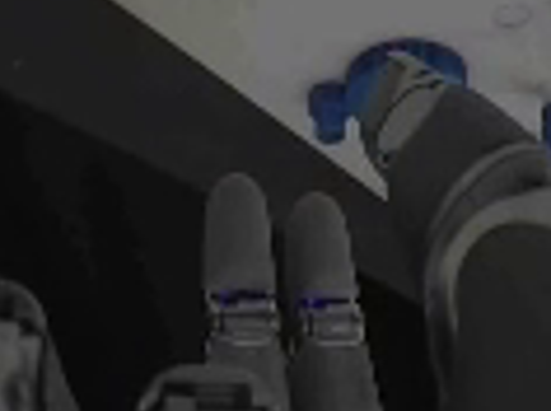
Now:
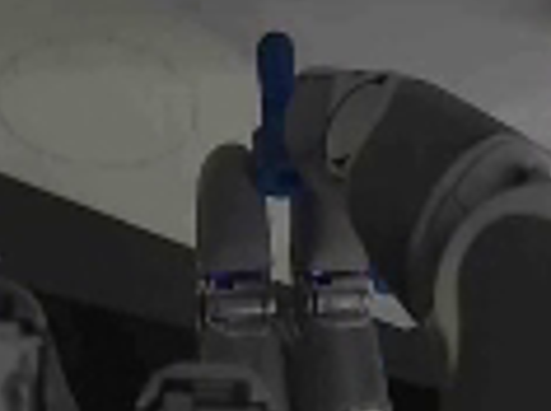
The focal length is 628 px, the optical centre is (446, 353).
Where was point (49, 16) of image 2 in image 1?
out of view
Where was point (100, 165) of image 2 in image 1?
out of view
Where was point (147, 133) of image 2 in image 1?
out of view
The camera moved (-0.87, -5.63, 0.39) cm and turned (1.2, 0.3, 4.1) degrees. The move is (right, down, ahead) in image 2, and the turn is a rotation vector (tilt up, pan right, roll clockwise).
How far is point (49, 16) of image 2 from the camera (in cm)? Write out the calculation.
In image 1: out of view, so can't triangulate
Depth by eye ≈ 13.0 cm
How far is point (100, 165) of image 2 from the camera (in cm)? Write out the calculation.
In image 1: out of view, so can't triangulate
Depth by eye ≈ 19.5 cm
